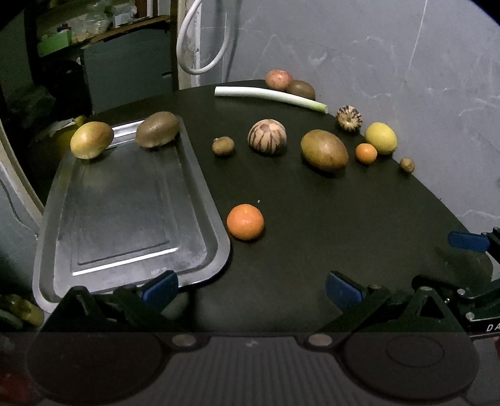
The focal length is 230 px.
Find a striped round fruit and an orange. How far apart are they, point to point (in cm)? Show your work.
Striped round fruit: pixel (267, 136), depth ≈ 29.5 cm
Orange: pixel (245, 221), depth ≈ 20.9 cm
Offset across the image ≈ 11.2 cm
Depth offset = 29.5 - 20.9 = 8.6 cm
Straight-line distance = √(offset across the image² + depth offset²) = √(11.2² + 8.6²) = 14.1 cm
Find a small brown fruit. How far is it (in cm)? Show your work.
Pixel: (222, 146)
Opposite edges: (211, 148), (234, 145)
Size in the image = √((234 - 211)² + (148 - 145)²) = 23 px
Real size ≈ 3.1 cm
Distance from the camera = focal length · real size / size in the image = 230 · 3.1 / 23 = 31.0 cm
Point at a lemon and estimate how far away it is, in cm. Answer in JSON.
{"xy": [381, 138], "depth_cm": 34.0}
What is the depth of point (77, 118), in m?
1.11
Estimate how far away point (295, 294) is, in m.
0.20
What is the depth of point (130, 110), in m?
0.40
